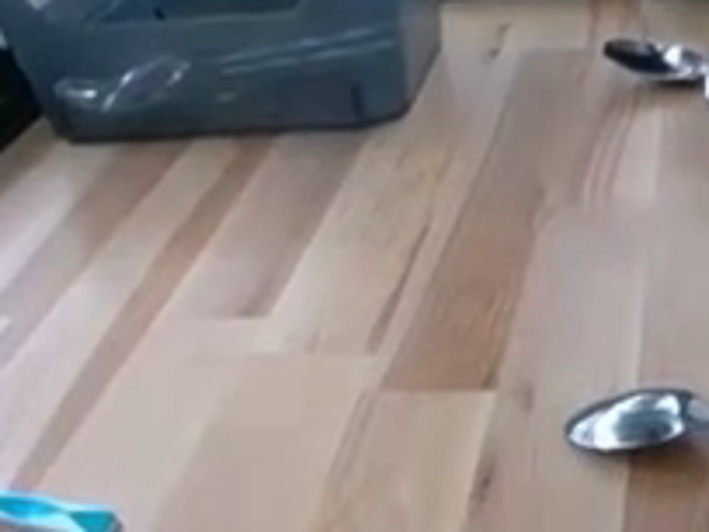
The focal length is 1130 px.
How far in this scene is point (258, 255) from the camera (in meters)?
0.462

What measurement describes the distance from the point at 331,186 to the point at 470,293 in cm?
11.8

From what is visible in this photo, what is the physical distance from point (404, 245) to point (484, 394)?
4.20 inches

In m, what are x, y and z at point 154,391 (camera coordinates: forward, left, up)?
(0.393, 0.065, -0.043)

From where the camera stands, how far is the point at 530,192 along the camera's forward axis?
463 millimetres

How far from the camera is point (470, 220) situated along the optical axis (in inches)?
17.82

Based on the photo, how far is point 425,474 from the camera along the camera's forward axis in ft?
1.072

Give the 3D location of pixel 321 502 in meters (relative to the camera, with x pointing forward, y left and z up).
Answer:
(0.326, 0.009, -0.068)

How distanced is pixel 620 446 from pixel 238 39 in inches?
12.00

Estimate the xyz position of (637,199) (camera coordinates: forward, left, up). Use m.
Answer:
(0.440, -0.112, 0.027)

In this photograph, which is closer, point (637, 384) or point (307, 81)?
point (637, 384)

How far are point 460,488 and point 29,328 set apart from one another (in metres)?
0.200

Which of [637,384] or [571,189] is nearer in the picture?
[637,384]

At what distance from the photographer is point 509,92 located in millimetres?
556

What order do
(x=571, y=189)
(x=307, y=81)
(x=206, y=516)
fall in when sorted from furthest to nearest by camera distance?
(x=307, y=81) > (x=571, y=189) > (x=206, y=516)

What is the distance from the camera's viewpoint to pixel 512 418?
0.339 metres

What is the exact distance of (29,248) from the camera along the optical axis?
50.6cm

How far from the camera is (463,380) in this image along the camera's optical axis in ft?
1.189

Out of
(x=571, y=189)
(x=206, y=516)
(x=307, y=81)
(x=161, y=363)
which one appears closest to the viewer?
(x=206, y=516)

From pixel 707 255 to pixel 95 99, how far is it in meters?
0.314

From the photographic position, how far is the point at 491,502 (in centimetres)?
31.0

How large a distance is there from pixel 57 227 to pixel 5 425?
0.464 ft
